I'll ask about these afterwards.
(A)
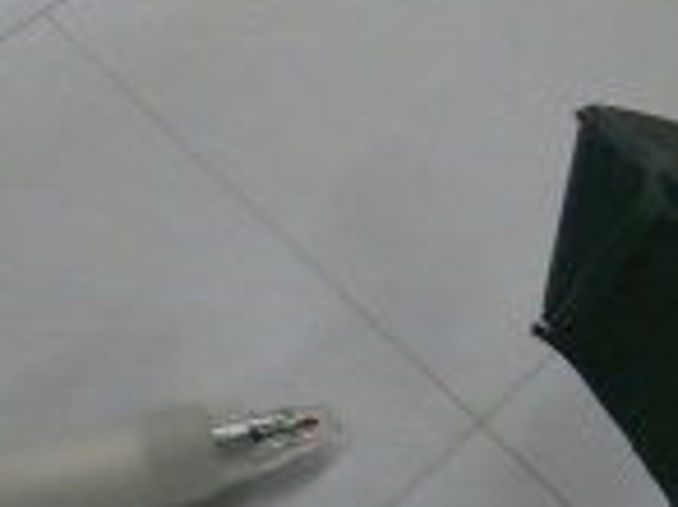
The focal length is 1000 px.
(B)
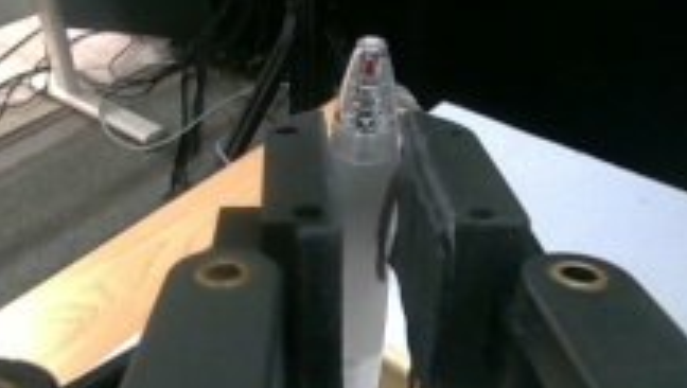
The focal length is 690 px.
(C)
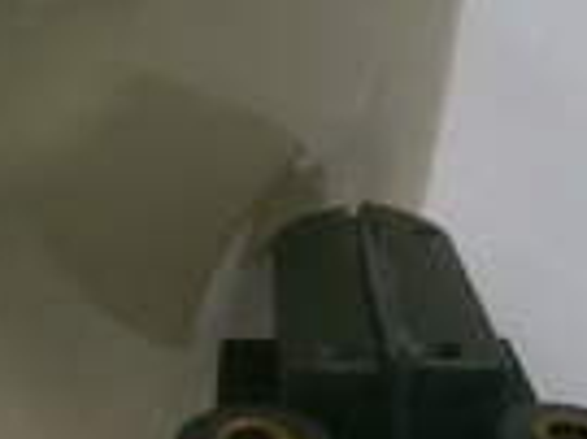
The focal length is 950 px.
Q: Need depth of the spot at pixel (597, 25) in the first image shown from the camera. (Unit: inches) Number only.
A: 6.8
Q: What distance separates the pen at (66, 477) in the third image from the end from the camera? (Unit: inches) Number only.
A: 4.4
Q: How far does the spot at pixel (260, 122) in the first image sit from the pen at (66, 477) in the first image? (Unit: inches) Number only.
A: 2.5
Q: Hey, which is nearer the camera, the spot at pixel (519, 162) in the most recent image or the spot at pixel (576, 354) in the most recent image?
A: spot at pixel (576, 354) in the most recent image
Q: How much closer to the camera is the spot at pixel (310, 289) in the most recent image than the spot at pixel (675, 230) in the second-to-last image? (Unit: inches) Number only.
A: 15.5
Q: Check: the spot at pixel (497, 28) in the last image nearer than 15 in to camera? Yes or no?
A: Yes.
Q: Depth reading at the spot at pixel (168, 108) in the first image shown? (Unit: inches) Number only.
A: 6.0
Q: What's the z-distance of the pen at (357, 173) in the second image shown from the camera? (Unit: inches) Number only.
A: 4.0
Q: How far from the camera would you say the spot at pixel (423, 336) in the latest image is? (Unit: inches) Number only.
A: 3.2
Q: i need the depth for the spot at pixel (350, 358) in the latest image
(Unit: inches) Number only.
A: 3.1
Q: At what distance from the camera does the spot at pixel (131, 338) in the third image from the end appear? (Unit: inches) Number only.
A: 5.2
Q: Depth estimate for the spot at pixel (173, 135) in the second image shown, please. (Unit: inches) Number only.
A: 68.9
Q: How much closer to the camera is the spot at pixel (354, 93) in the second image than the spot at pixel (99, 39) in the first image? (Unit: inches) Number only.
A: 2.2
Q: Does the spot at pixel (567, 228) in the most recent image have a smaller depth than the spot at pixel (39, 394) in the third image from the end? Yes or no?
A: No.
